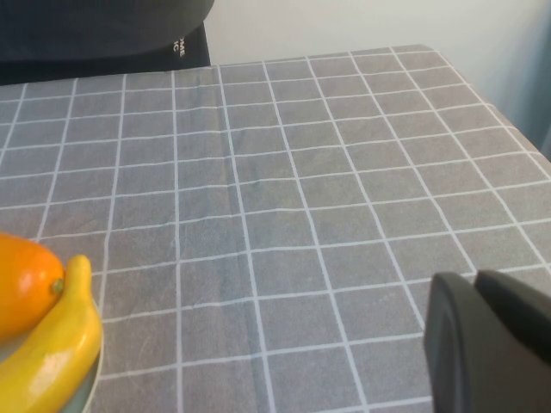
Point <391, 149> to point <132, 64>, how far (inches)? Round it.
13 in
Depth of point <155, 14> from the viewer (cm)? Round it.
58 cm
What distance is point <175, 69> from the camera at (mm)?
654 mm
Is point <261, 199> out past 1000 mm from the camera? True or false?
false
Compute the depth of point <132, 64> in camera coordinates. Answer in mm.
623 mm
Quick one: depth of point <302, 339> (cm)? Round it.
34 cm
